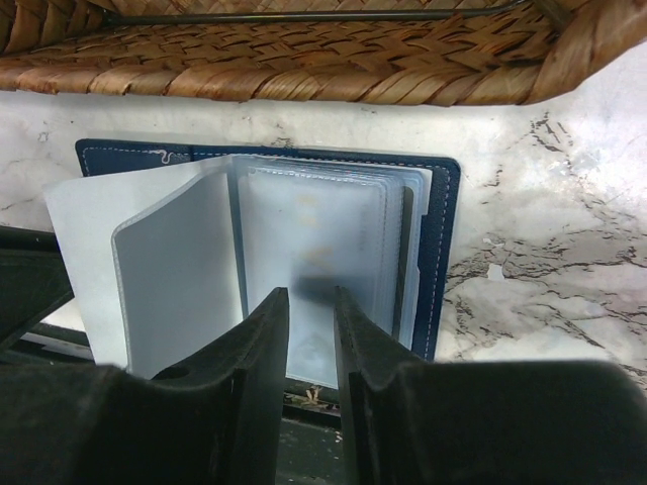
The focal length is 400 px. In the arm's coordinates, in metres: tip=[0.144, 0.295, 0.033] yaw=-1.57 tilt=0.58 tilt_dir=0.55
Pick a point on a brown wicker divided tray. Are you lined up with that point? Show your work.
Brown wicker divided tray: at (524, 53)
Going straight down, the gripper lands at: (315, 289)
Offset right in the image ≈ 0.057 m
Offset up in the image ≈ 0.079 m
Image right, in the arm's axes = (cos(yaw), sin(yaw)) = (cos(-1.57), sin(-1.57)) = (0.001, -1.000)
Image up, in the arm's axes = (-sin(yaw), cos(yaw)) = (1.000, 0.001)
Move = offset right * image right + offset up * image up = 0.057 * (0.001, -1.000) + 0.079 * (1.000, 0.001) = (0.079, -0.057) m
Goal = tip + move = (0.144, 0.295) + (0.079, -0.057) = (0.223, 0.238) m
Distance to move = sqrt(0.079^2 + (-0.057)^2) = 0.097 m
Lined up (within 0.02 m)? 0.097 >= 0.02, so no
